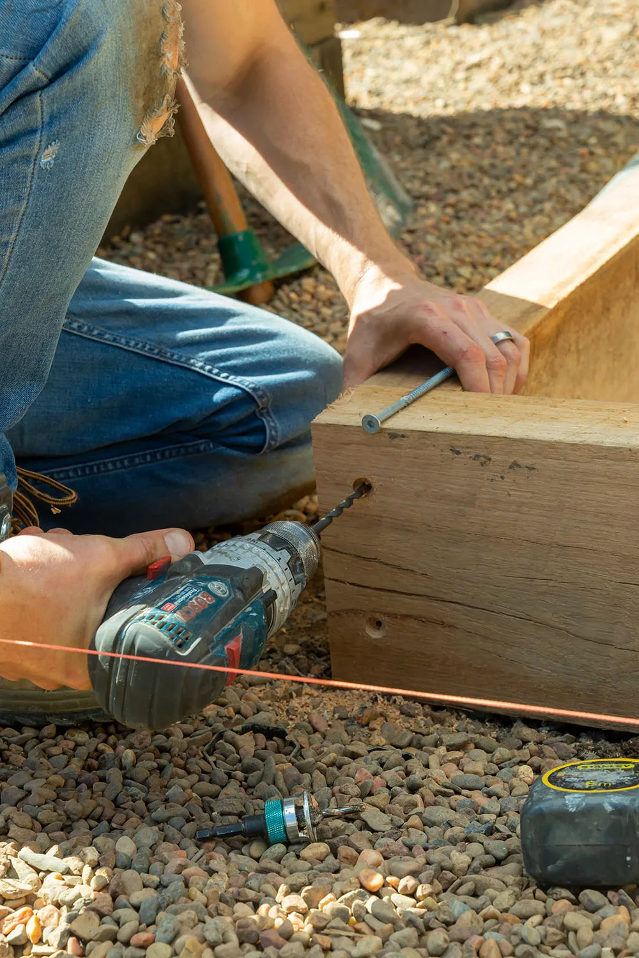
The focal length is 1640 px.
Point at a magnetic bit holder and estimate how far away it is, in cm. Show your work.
Position in the image: (282, 822)
Endpoints: (195, 837), (364, 806)
Size in pixels = sqrt((364 - 195)^2 + (837 - 806)^2) = 172 px
Actual size: about 10.9 cm
Depth = focal length * actual size / size in pixels = 1640 * 10.9 / 172 = 103.9 cm
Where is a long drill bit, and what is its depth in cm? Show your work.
Position in the image: (342, 507)
Endpoints: (314, 531), (369, 483)
Size in pixels = sqrt((369 - 314)^2 + (531 - 483)^2) = 73 px
Actual size: about 5.2 cm
Depth = focal length * actual size / size in pixels = 1640 * 5.2 / 73 = 116.8 cm
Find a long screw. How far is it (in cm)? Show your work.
Position in the image: (405, 400)
Endpoints: (364, 428), (453, 369)
Size in pixels = sqrt((453 - 364)^2 + (428 - 369)^2) = 107 px
Actual size: about 7.5 cm
Depth = focal length * actual size / size in pixels = 1640 * 7.5 / 107 = 115.0 cm
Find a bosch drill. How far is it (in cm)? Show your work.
Position in the image: (201, 620)
Endpoints: (100, 702), (368, 486)
Size in pixels = sqrt((368 - 100)^2 + (702 - 486)^2) = 344 px
Actual size: about 21.4 cm
Depth = focal length * actual size / size in pixels = 1640 * 21.4 / 344 = 102.0 cm
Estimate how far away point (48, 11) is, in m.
1.053
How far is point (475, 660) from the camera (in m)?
1.185
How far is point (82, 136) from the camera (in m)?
1.091
